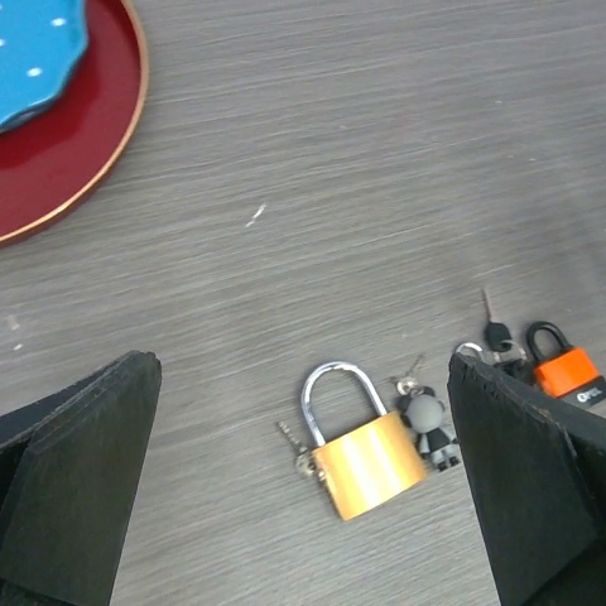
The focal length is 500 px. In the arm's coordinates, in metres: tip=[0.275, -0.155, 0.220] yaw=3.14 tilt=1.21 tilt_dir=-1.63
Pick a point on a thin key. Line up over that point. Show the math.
Thin key: at (296, 445)
Going straight down, the gripper lands at: (260, 427)
Gap right in the image ≈ 0.025 m
Gap up in the image ≈ -0.011 m
Image right, in the arm's axes = (cos(yaw), sin(yaw)) = (cos(3.14), sin(3.14)) = (-1.000, 0.002)
Image up, in the arm's axes = (-sin(yaw), cos(yaw)) = (-0.002, -1.000)
Move = gap right × image right + gap up × image up = 0.025 × (-1.000, 0.002) + (-0.011) × (-0.002, -1.000) = (-0.025, 0.011) m
Target = tip + move = (0.275, -0.155) + (-0.025, 0.011) = (0.250, -0.144) m
Distance to move = √((-0.025)² + 0.011²) = 0.027 m
Lined up before moving (within 0.02 m)? 0.027 ≥ 0.02, so no
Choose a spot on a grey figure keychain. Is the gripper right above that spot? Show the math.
Grey figure keychain: at (431, 423)
Going straight down, the gripper lands at: (260, 427)
Gap right in the image ≈ 0.117 m
Gap up in the image ≈ 0.002 m
Image right, in the arm's axes = (cos(yaw), sin(yaw)) = (cos(3.14), sin(3.14)) = (-1.000, 0.002)
Image up, in the arm's axes = (-sin(yaw), cos(yaw)) = (-0.002, -1.000)
Move = gap right × image right + gap up × image up = 0.117 × (-1.000, 0.002) + 0.002 × (-0.002, -1.000) = (-0.117, -0.002) m
Target = tip + move = (0.275, -0.155) + (-0.117, -0.002) = (0.158, -0.157) m
Distance to move = √((-0.117)² + (-0.002)²) = 0.117 m
Lined up (within 0.02 m)? 0.117 ≥ 0.02, so no
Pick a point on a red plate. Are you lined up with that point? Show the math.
Red plate: at (51, 190)
Going straight down, the gripper lands at: (260, 427)
Gap right in the image ≈ -0.157 m
Gap up in the image ≈ 0.166 m
Image right, in the arm's axes = (cos(yaw), sin(yaw)) = (cos(3.14), sin(3.14)) = (-1.000, 0.002)
Image up, in the arm's axes = (-sin(yaw), cos(yaw)) = (-0.002, -1.000)
Move = gap right × image right + gap up × image up = -0.157 × (-1.000, 0.002) + 0.166 × (-0.002, -1.000) = (0.157, -0.166) m
Target = tip + move = (0.275, -0.155) + (0.157, -0.166) = (0.432, -0.321) m
Distance to move = √(0.157² + (-0.166)²) = 0.228 m
Lined up (within 0.02 m)? 0.228 ≥ 0.02, so no
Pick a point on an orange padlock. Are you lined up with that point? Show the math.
Orange padlock: at (570, 371)
Going straight down, the gripper lands at: (260, 427)
Gap right in the image ≈ 0.226 m
Gap up in the image ≈ 0.039 m
Image right, in the arm's axes = (cos(yaw), sin(yaw)) = (cos(3.14), sin(3.14)) = (-1.000, 0.002)
Image up, in the arm's axes = (-sin(yaw), cos(yaw)) = (-0.002, -1.000)
Move = gap right × image right + gap up × image up = 0.226 × (-1.000, 0.002) + 0.039 × (-0.002, -1.000) = (-0.226, -0.039) m
Target = tip + move = (0.275, -0.155) + (-0.226, -0.039) = (0.049, -0.194) m
Distance to move = √((-0.226)² + (-0.039)²) = 0.229 m
Lined up (within 0.02 m)? 0.229 ≥ 0.02, so no
